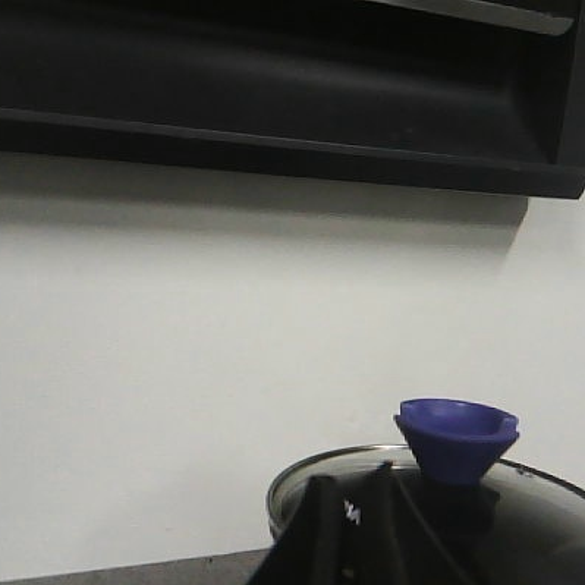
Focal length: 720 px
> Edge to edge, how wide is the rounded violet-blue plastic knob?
About 1.8 inches.
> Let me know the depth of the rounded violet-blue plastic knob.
About 12.0 inches.
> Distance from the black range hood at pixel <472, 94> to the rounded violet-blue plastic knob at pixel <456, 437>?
About 14.0 inches.
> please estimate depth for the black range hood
About 22.6 inches.
